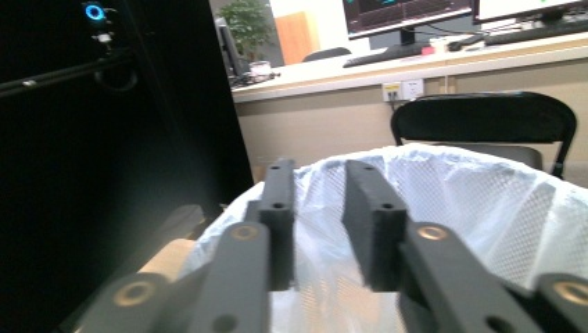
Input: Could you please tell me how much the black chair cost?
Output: I'm sorry, but the photo can't tell me the chair's price.
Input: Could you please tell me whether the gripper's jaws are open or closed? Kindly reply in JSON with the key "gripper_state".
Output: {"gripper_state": "open"}
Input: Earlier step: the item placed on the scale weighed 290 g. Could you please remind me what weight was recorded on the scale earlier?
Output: 290 g
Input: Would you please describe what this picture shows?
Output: A robot gripper is held in front of a white, mesh-textured liner or bag in an office, with a black chair and a desk with monitors behind it.
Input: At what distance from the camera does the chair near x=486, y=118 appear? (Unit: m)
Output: 0.80 m.
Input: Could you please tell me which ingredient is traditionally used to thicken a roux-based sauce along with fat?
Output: Wheat flour
